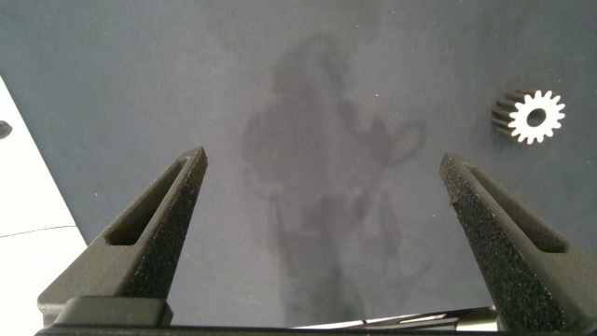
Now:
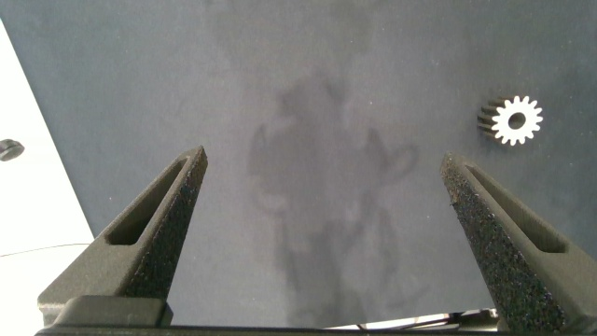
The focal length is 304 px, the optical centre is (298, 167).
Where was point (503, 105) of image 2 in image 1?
[522, 101]
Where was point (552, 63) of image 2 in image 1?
[580, 52]
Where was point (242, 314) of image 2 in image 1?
[238, 310]
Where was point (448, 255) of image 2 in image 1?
[452, 254]
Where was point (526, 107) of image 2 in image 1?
[548, 103]
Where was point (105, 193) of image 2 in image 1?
[91, 189]
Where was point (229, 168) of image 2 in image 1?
[223, 163]
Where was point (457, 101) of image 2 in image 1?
[471, 94]
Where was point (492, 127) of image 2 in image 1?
[509, 124]
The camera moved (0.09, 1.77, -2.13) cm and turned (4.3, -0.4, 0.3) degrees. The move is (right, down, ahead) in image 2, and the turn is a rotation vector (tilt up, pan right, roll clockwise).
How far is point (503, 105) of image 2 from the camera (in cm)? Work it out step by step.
Same point in image 1: (522, 101)
Lens distortion: small
Without the rotation = (522, 101) rotated by (-4.3, 0.4, -0.3) degrees = (522, 123)
Disparity in x = 522 - 503 = 19 px
Pixels from centre = 522 - 298 = 224 px
Depth = (focal length × move right - pixels from centre × move ahead) / disparity = (304 × 0.09 - 224 × (-2.13)) / 19 = (27.36 - (-477.12)) / 19 = 504.48 / 19 = 26.6 cm
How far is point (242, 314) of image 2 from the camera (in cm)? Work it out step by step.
Same point in image 1: (238, 310)
Lens distortion: small
Without the rotation = (238, 310) rotated by (-4.3, 0.4, -0.3) degrees = (239, 339)
Disparity in y = 339 - 314 = 25 px
Pixels from centre = 339 - 167 = 172 px
Depth = (focal length × move down - pixels from centre × move ahead) / disparity = (304 × 1.77 - 172 × (-2.13)) / 25 = (538.08 - (-366.36)) / 25 = 904.44 / 25 = 36.2 cm
